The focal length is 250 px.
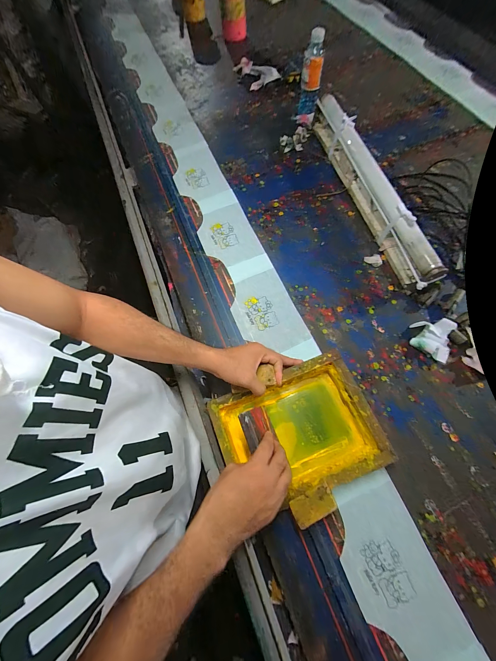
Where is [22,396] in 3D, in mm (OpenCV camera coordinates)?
(-171, 50, 186)

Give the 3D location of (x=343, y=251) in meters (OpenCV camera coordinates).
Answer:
(0.233, -0.194, 0.600)

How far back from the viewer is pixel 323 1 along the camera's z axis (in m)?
1.272

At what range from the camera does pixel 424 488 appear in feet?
1.390

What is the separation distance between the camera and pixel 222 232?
638 millimetres

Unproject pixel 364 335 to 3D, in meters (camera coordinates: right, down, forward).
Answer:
(0.250, 0.010, 0.524)

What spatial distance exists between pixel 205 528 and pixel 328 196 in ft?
2.502

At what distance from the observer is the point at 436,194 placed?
2.047 ft

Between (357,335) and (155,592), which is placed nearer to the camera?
(155,592)

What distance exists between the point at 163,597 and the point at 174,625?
0.100 ft

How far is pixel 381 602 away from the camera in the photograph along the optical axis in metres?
0.377

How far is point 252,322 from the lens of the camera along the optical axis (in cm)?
54.4

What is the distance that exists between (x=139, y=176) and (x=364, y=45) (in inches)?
42.38

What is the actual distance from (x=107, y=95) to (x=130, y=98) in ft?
0.282

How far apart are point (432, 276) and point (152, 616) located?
65.9 centimetres

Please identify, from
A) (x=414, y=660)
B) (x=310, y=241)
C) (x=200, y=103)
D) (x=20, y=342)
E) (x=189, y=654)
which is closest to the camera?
(x=20, y=342)

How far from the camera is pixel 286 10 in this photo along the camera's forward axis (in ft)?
4.596

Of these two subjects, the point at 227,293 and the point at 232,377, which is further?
the point at 227,293

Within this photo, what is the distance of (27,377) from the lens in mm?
195

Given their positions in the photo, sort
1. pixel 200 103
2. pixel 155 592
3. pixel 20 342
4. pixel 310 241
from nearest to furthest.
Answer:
pixel 20 342
pixel 155 592
pixel 310 241
pixel 200 103

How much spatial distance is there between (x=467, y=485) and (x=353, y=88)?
1279mm

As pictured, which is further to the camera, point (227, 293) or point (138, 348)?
point (227, 293)

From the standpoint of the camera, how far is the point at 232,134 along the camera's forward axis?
0.795 metres
